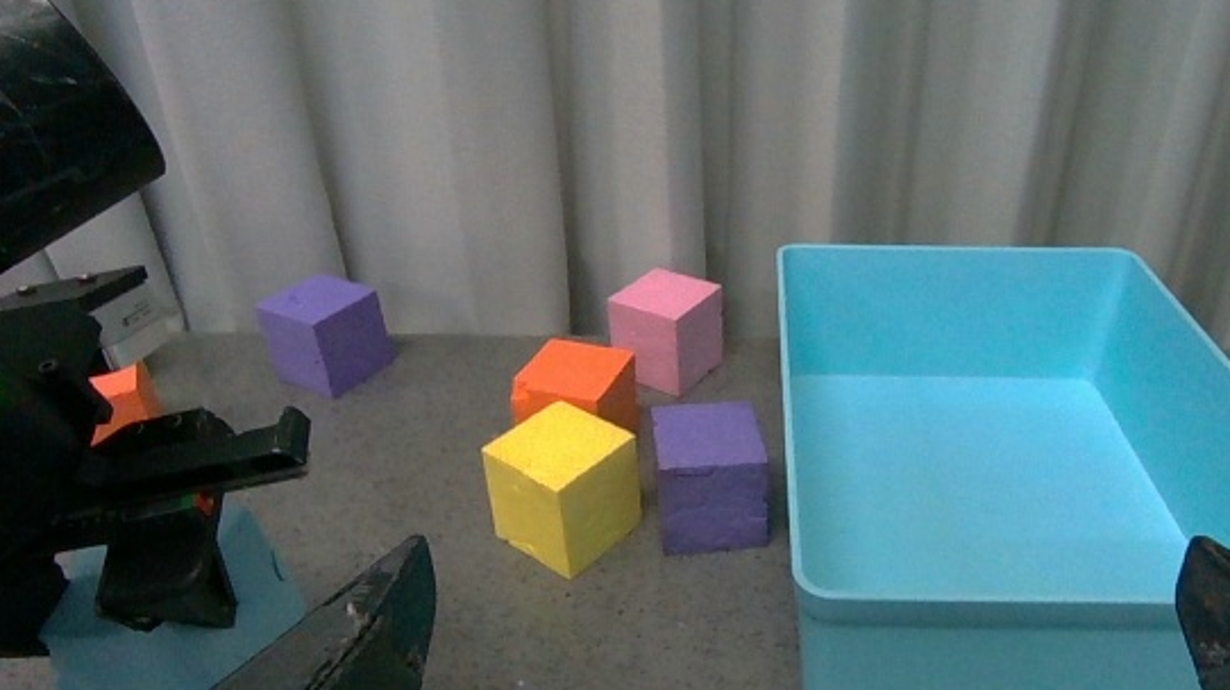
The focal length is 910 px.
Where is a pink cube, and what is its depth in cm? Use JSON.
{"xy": [670, 332], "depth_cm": 62.7}
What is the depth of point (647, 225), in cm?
68.7
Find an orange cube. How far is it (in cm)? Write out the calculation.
Position in the image: (573, 382)
Opposite edges: (514, 379), (636, 388)
Span in the image = sqrt((636 - 514)**2 + (388 - 379)**2) = 122 px
Real span ~ 7.7 cm
Depth = focal length * real span / span in the image = 910 * 7.7 / 122 = 57.4 cm
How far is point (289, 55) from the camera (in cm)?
62.5
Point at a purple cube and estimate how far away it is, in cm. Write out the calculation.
Position in the image: (713, 475)
Opposite edges: (708, 405), (718, 550)
Span in the image = sqrt((718 - 708)**2 + (550 - 405)**2) = 145 px
Real span ~ 8.1 cm
Depth = focal length * real span / span in the image = 910 * 8.1 / 145 = 50.8 cm
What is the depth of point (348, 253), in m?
0.72
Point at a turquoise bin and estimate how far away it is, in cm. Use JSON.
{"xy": [1008, 675], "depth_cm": 36.0}
